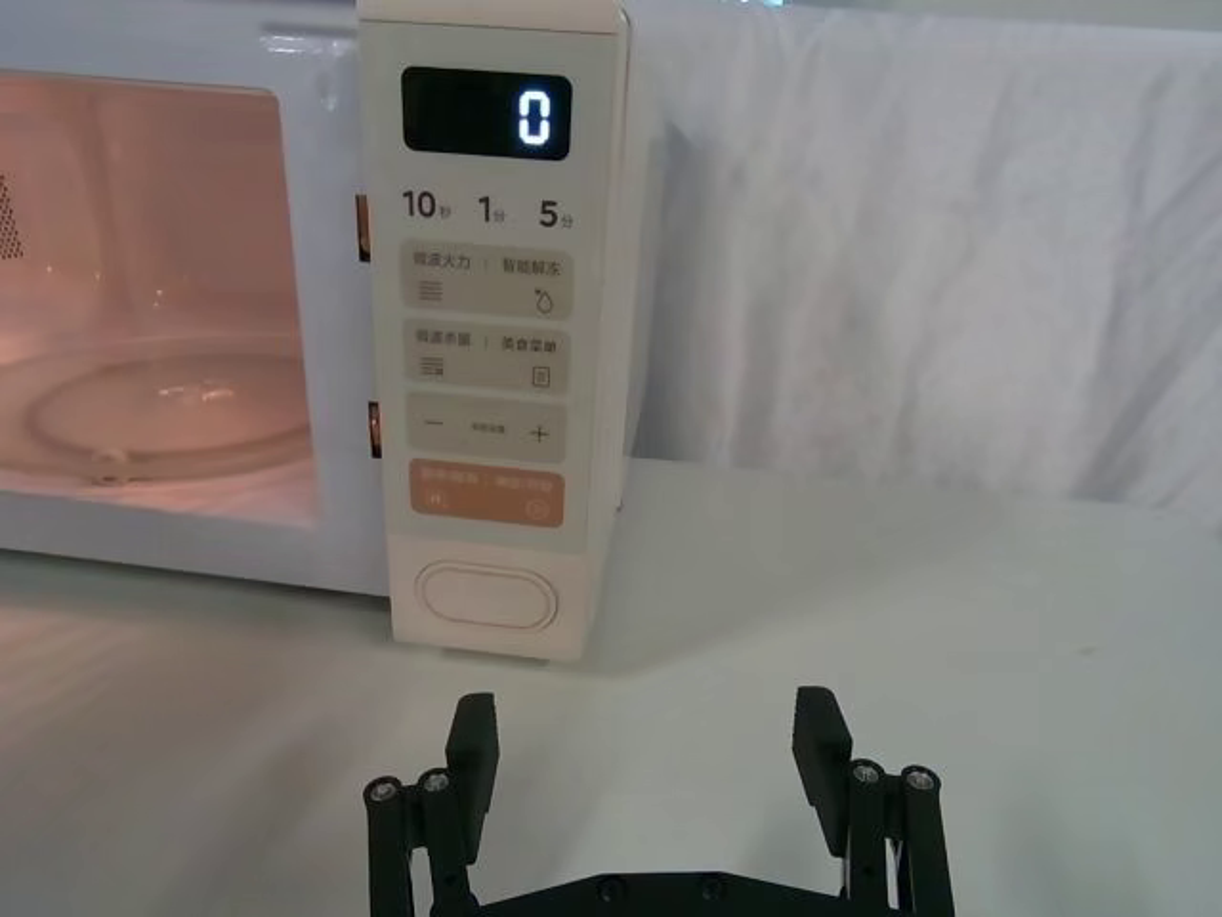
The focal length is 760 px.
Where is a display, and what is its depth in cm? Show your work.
Position in the image: (539, 117)
Endpoints: (403, 108), (569, 118)
Size in pixels = sqrt((569 - 403)**2 + (118 - 108)**2) = 166 px
True size ~ 5.1 cm
Distance from the camera = focal length * true size / size in pixels = 760 * 5.1 / 166 = 23.3 cm
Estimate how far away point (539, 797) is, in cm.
26.5
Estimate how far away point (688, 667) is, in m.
0.334
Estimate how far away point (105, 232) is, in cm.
48.1
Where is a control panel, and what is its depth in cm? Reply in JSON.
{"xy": [489, 593], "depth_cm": 29.8}
